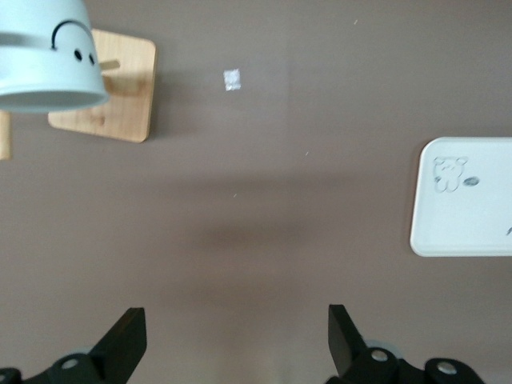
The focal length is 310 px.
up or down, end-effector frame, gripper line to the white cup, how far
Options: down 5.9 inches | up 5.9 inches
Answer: up 5.9 inches
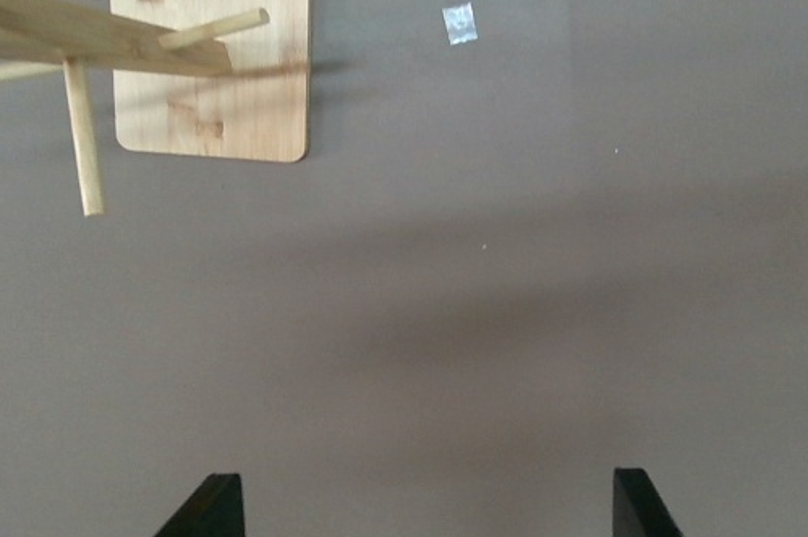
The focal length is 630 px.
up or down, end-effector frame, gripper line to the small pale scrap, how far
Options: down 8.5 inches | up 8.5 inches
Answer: up 8.5 inches
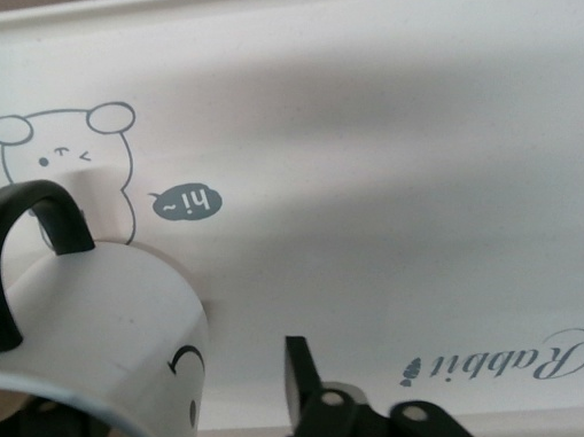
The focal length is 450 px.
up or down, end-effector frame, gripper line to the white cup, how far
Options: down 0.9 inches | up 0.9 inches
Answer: up 0.9 inches
